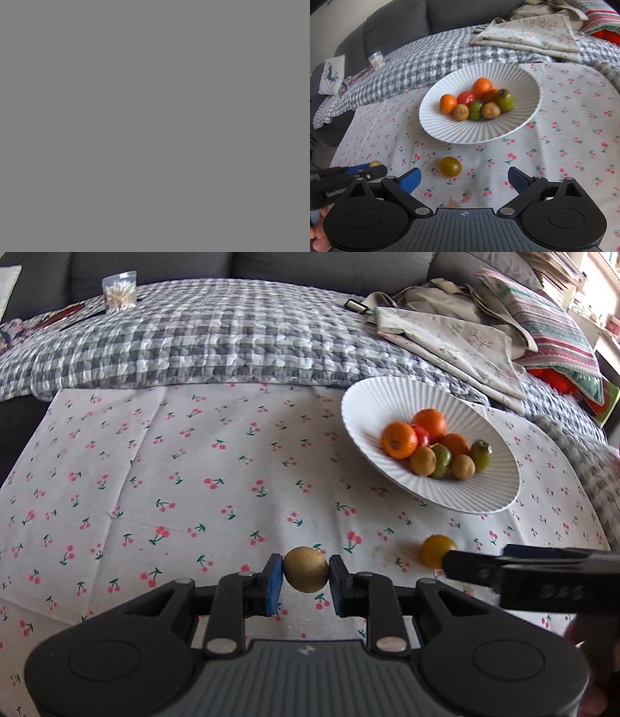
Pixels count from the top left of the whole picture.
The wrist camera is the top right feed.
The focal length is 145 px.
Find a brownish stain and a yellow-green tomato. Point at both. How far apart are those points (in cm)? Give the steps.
Brownish stain: pixel (454, 202), depth ≈ 17.5 cm
Yellow-green tomato: pixel (450, 166), depth ≈ 19.0 cm
Difference in the image plane ≈ 4.7 cm
Depth difference = 19.0 - 17.5 = 1.5 cm
Straight-line distance = √(difference in the image plane² + depth difference²) = √(4.7² + 1.5²) = 4.9 cm
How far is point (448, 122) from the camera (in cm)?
24.2
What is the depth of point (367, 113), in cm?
42.5
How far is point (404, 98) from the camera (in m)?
0.388
